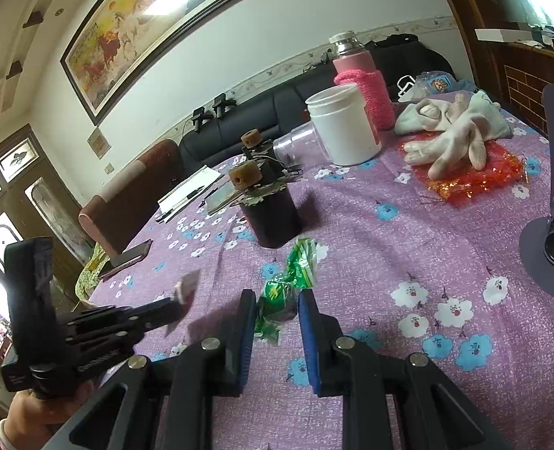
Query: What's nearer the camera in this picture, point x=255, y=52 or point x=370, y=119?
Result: point x=370, y=119
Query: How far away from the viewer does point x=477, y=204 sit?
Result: 16.5 cm
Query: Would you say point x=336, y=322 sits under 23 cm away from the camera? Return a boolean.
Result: true
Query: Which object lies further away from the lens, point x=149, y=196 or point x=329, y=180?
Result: point x=149, y=196
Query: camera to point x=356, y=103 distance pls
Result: 28.3 cm
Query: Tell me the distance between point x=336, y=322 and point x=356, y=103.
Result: 29.0 cm
